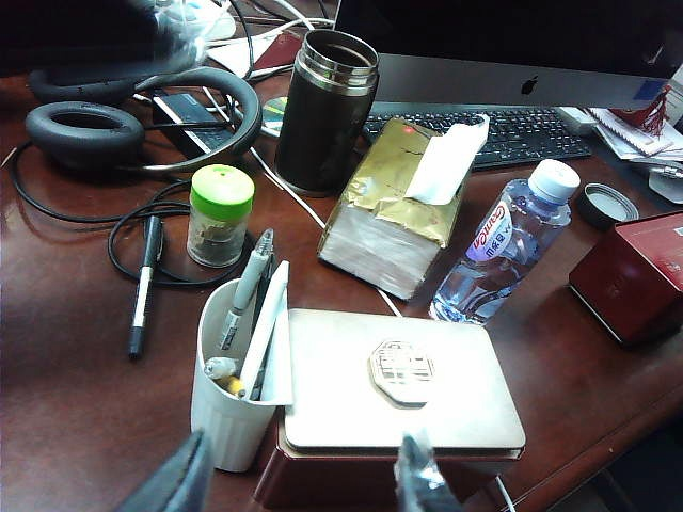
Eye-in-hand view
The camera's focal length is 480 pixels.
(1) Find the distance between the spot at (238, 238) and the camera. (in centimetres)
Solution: 43.3cm or so.
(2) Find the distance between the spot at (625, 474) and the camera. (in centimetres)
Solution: 118.7cm or so.
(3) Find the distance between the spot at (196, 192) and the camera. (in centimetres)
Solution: 39.0cm or so.
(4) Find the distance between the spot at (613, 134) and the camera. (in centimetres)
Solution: 88.6cm or so.
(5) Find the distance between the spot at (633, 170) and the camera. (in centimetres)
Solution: 83.2cm or so.
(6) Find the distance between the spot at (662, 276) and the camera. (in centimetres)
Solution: 46.5cm or so.
